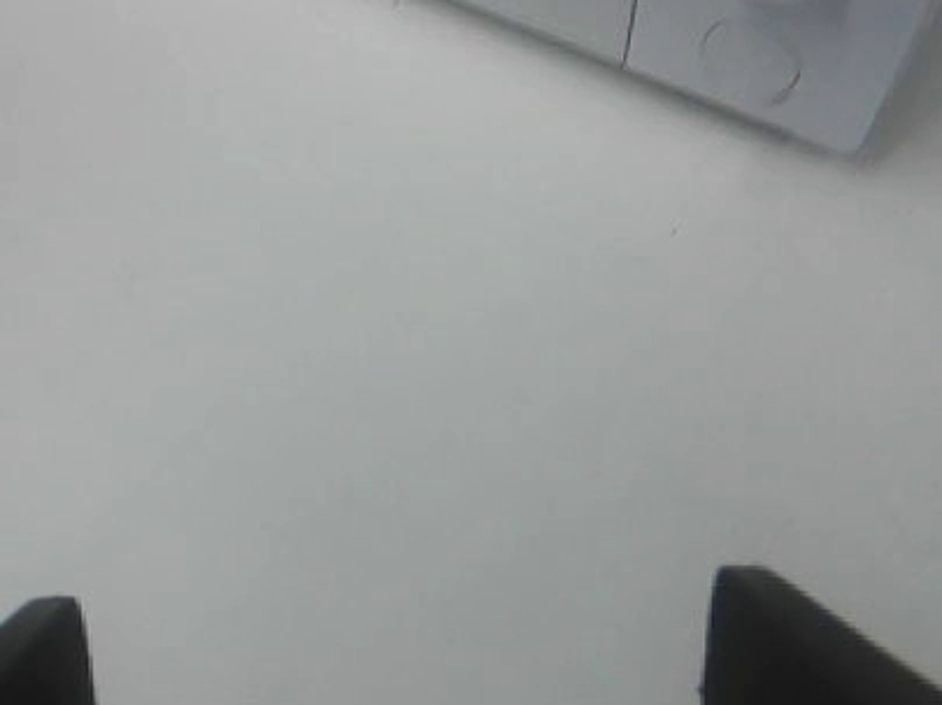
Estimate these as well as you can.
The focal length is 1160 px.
Q: Would the round button at (752, 66) mostly fit inside a crop of the image's right half?
A: Yes
Q: Suppose a robot drags the round button at (752, 66) a little to the right. Relative to the image, is that toward the centre or away from the centre?
A: Away from the centre
